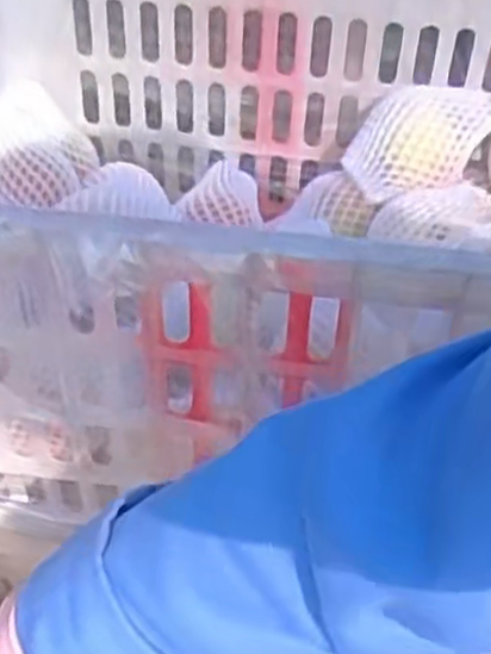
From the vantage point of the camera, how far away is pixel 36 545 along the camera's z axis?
63.4 centimetres

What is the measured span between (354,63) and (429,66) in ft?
0.194

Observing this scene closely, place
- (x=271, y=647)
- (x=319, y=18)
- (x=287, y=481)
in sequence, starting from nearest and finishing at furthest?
(x=287, y=481) → (x=271, y=647) → (x=319, y=18)

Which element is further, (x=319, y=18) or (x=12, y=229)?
(x=319, y=18)

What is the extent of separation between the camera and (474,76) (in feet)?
2.421

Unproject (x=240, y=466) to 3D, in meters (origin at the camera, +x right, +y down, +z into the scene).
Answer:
(-0.002, 0.055, 0.355)

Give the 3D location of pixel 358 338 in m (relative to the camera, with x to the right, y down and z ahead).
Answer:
(0.060, 0.007, 0.486)

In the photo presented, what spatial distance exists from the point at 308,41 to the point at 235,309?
1.070 feet

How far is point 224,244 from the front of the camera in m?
0.443

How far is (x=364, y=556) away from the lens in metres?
0.303

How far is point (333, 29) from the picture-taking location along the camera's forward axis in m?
0.711

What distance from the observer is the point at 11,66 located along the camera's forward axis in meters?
0.744

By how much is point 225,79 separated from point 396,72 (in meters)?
0.136

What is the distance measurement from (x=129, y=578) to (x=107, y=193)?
369mm

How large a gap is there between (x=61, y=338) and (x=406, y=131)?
1.049 feet

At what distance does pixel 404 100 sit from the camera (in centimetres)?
69.6

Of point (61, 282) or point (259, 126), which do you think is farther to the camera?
point (259, 126)

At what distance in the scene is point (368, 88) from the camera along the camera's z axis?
2.456 feet

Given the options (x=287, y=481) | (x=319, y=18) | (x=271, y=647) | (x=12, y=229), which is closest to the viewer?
(x=287, y=481)

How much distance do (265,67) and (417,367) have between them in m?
0.468

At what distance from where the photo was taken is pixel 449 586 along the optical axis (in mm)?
284

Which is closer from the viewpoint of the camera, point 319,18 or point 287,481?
point 287,481

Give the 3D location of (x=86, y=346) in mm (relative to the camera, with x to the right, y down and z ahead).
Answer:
(-91, 12, 521)
